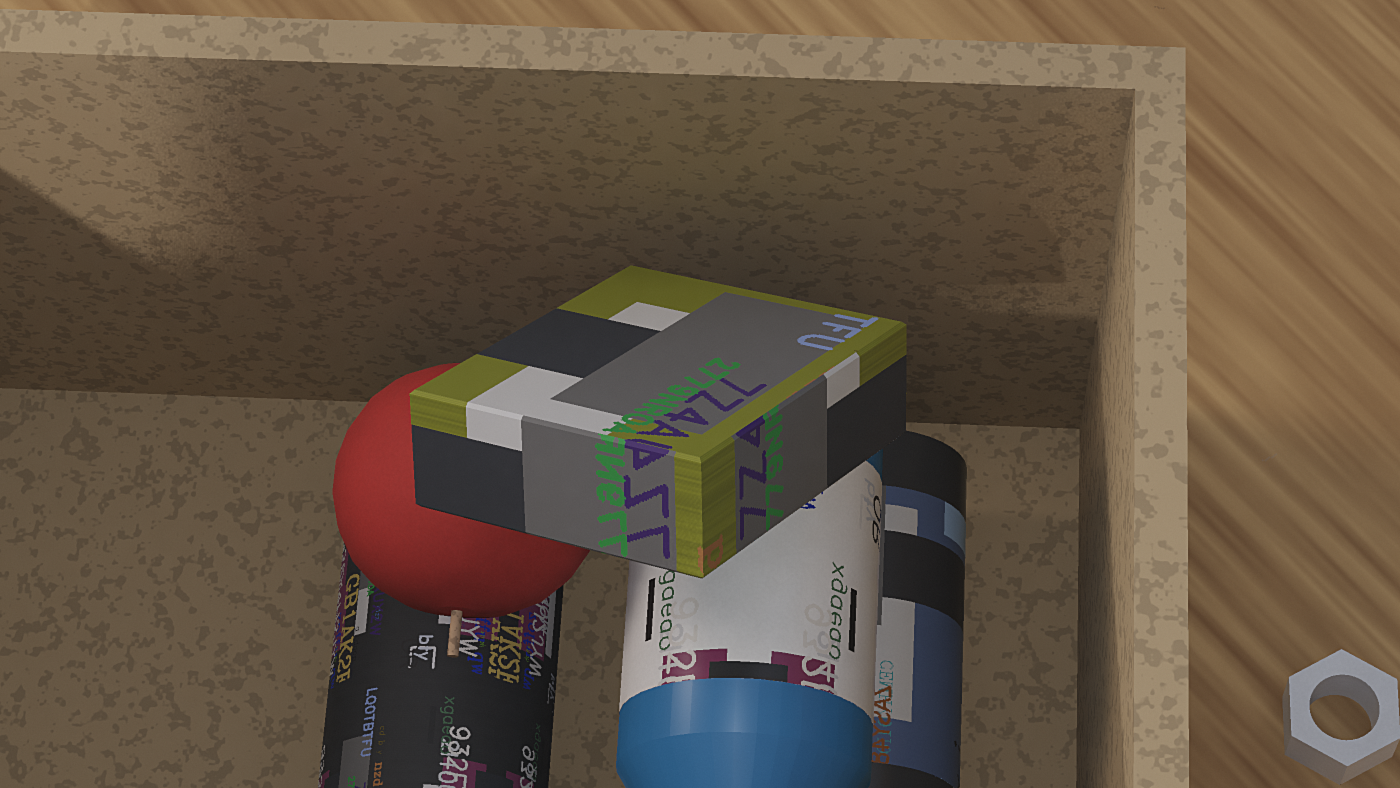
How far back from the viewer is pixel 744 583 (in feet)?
2.539

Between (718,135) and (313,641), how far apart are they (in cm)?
18.5

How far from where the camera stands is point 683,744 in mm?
763

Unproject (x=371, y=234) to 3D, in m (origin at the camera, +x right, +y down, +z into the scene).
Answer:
(-0.075, -0.037, 0.820)

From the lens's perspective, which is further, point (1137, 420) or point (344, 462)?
point (344, 462)

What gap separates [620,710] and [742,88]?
14.1 centimetres

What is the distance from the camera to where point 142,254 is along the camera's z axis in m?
0.835

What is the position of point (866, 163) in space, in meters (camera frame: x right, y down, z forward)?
(0.036, -0.050, 0.777)

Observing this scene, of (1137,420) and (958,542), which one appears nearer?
(1137,420)

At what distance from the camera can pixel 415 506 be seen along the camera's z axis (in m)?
0.771

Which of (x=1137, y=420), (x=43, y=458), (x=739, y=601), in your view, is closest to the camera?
(x=1137, y=420)

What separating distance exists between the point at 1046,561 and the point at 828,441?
0.492ft

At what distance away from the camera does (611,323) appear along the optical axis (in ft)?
2.511

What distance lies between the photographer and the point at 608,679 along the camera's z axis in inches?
34.16

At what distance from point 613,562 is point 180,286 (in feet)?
0.414

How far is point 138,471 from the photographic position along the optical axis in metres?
0.895

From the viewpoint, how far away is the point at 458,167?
0.789 m
